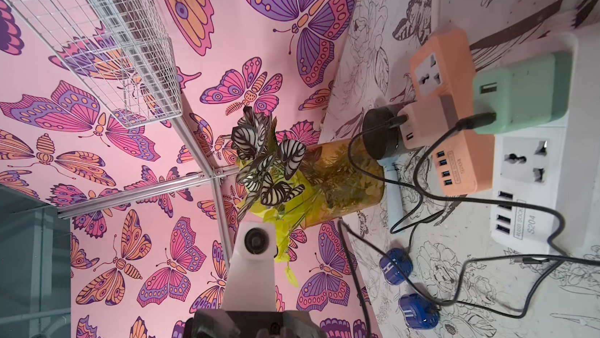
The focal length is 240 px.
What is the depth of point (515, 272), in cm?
25.5
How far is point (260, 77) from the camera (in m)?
0.579
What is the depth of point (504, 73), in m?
0.154
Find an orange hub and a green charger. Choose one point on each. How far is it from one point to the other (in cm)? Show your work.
Orange hub: at (465, 164), depth: about 25.0 cm
Green charger: at (523, 90), depth: about 15.4 cm
Difference across the image: about 4.7 cm
Depth difference = 25.0 - 15.4 = 9.6 cm
Distance = sqrt(difference across the image^2 + depth difference^2) = sqrt(4.7^2 + 9.6^2) = 10.7 cm
